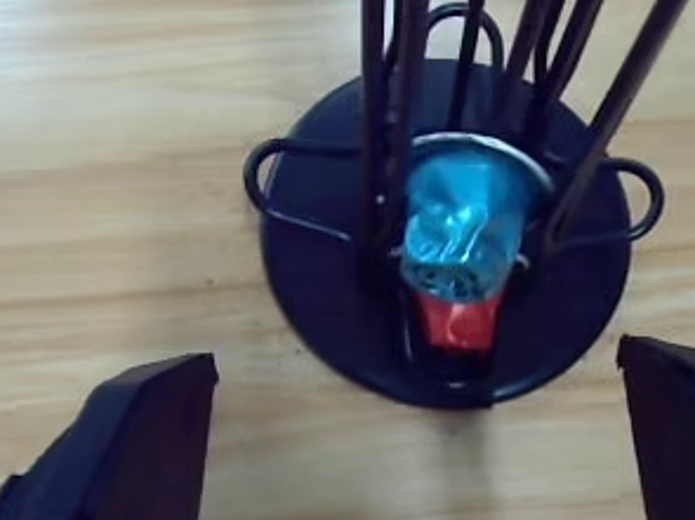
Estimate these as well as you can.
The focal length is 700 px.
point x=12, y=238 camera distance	22 centimeters.
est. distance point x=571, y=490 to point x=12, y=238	18 centimeters.
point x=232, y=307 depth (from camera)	21 centimeters.
